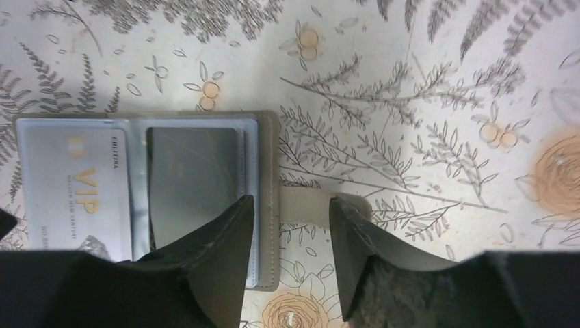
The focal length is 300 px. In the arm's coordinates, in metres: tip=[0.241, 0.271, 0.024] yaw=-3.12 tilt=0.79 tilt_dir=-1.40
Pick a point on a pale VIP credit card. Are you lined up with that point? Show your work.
Pale VIP credit card: at (73, 157)
Going straight down, the gripper lands at: (296, 196)
Offset right in the image ≈ -0.124 m
Offset up in the image ≈ 0.023 m
Image right, in the arm's axes = (cos(yaw), sin(yaw)) = (cos(-3.12), sin(-3.12)) = (-1.000, -0.022)
Image up, in the arm's axes = (-sin(yaw), cos(yaw)) = (0.022, -1.000)
Move = offset right × image right + offset up × image up = -0.124 × (-1.000, -0.022) + 0.023 × (0.022, -1.000) = (0.125, -0.020) m
New position = tip + move = (0.241, 0.271) + (0.125, -0.020) = (0.366, 0.251) m
Distance to move = √(0.125² + (-0.020)²) = 0.127 m
Lined up (within 0.02 m)? 0.127 ≥ 0.02, so no
